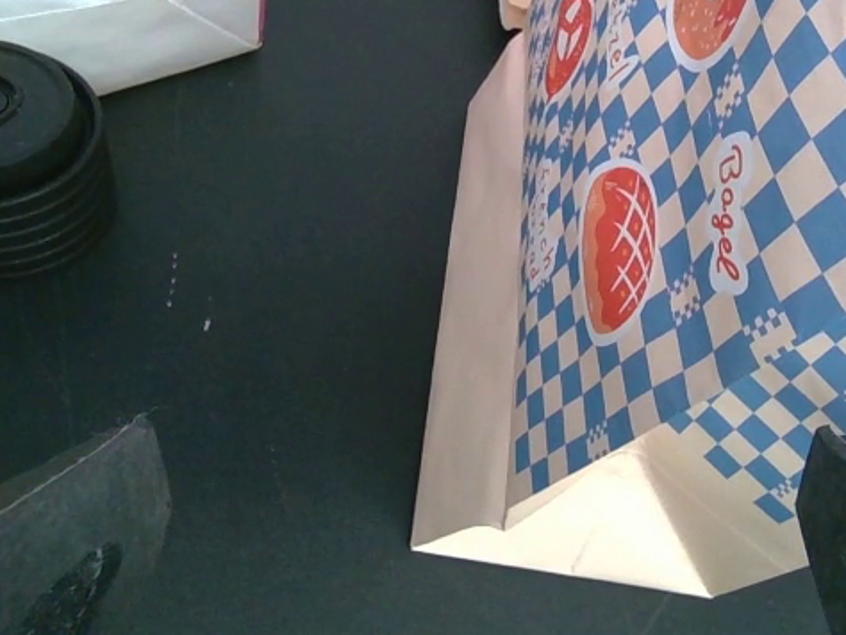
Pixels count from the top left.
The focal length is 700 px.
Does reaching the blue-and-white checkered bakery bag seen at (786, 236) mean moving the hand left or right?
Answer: right
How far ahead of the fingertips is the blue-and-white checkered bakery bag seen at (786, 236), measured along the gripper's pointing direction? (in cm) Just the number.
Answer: 5.7
